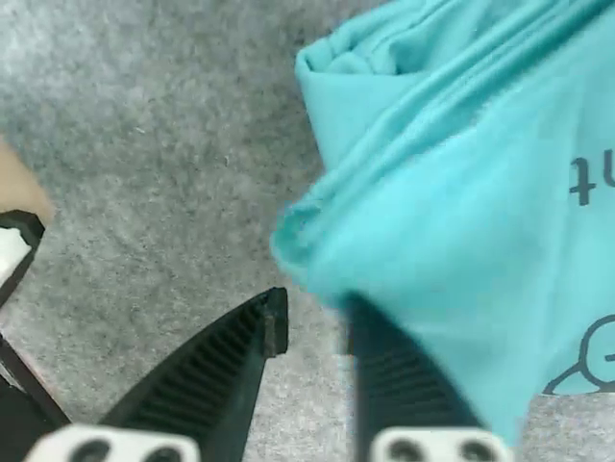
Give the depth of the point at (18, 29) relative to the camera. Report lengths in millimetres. 129 millimetres.
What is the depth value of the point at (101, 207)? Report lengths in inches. 6.3 inches.
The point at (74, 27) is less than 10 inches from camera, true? Yes.
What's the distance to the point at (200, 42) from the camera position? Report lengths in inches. 5.2 inches.
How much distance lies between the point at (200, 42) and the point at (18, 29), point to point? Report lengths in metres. 0.054 metres.
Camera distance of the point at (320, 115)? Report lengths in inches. 4.6 inches.
